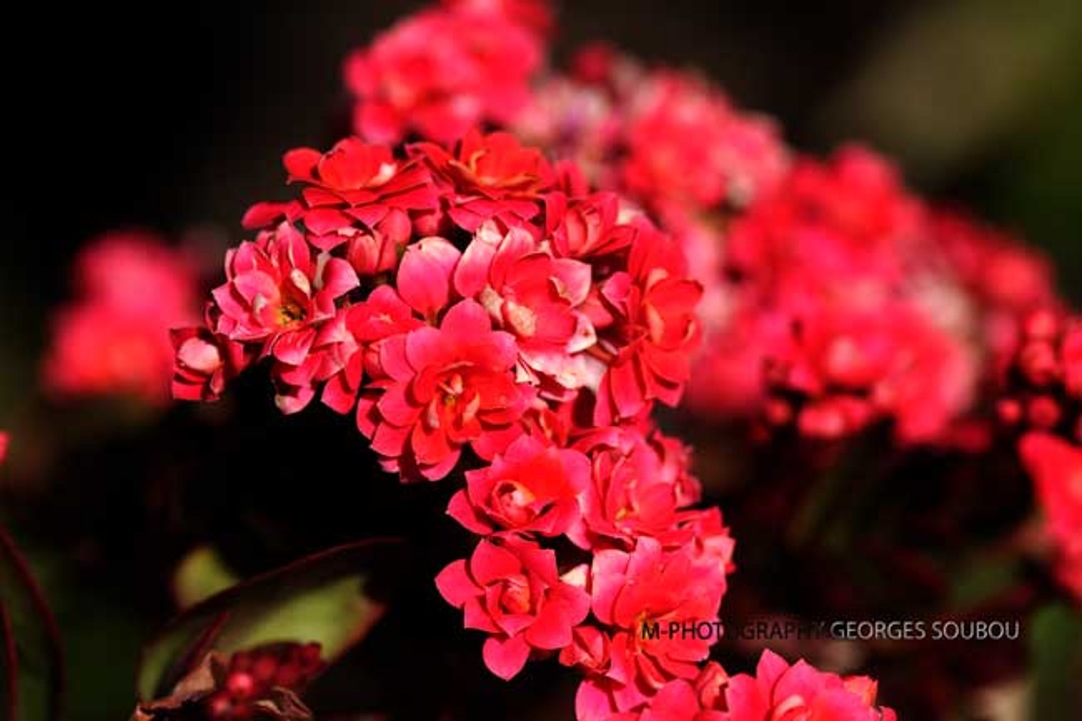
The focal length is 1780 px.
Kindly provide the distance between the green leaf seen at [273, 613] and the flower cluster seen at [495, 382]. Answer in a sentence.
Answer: distance from the green leaf seen at [273, 613] to the flower cluster seen at [495, 382] is roughly 1.5 in
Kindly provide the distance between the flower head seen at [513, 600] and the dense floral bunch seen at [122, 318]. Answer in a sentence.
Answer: distance from the flower head seen at [513, 600] to the dense floral bunch seen at [122, 318] is roughly 5.4 in
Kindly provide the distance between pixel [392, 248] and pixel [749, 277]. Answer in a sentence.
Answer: distance from pixel [392, 248] to pixel [749, 277] is roughly 3.9 in
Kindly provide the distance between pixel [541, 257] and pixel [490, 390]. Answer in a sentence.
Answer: distance from pixel [541, 257] to pixel [490, 390] is roughly 0.6 in
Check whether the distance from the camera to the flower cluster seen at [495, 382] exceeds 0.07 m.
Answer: yes
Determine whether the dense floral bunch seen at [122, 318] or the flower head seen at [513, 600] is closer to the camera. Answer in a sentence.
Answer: Between the flower head seen at [513, 600] and the dense floral bunch seen at [122, 318], the nearer to the camera turns out to be the flower head.
